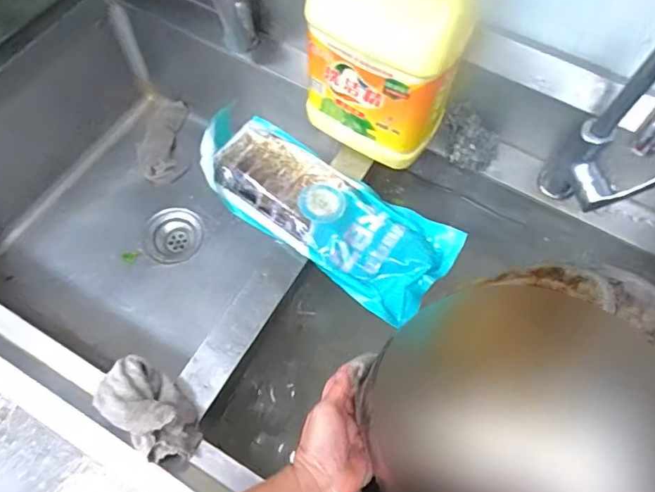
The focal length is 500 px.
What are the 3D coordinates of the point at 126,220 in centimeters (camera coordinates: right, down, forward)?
(-39.0, -4.9, 97.5)

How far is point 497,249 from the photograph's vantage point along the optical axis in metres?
0.832

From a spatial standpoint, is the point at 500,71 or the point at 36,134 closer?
the point at 500,71

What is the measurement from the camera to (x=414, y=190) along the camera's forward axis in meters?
0.857

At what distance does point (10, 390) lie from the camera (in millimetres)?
1341

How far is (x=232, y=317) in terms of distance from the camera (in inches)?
25.32

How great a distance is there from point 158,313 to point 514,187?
650 millimetres

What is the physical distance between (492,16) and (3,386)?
1445 mm

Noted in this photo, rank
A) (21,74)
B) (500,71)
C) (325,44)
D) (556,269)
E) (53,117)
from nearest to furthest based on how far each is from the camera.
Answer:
(556,269) < (325,44) < (500,71) < (21,74) < (53,117)

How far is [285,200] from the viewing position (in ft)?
2.210

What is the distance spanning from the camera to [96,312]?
0.910 metres

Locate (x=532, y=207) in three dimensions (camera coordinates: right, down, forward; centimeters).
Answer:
(32.2, -6.1, 78.6)

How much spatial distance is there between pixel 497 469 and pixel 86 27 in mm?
936

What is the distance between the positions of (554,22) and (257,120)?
16.91 inches

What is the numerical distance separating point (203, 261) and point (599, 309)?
0.729 m

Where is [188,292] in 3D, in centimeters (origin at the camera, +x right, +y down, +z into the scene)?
(-26.0, 8.7, 93.5)

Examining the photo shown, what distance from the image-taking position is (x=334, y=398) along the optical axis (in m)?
0.493

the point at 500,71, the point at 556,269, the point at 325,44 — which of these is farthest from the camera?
the point at 500,71

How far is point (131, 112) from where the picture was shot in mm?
1066

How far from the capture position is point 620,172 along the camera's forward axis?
0.714 m

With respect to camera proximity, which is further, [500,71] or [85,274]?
[85,274]

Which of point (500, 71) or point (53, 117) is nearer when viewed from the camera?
point (500, 71)

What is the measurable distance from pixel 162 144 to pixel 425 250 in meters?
0.640
